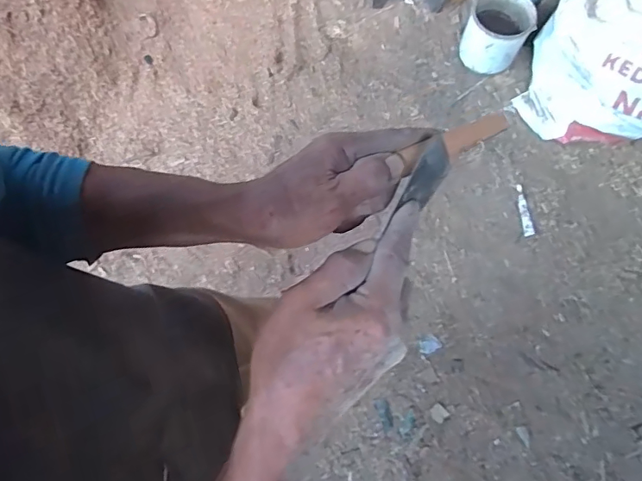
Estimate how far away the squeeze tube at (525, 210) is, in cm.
141.7
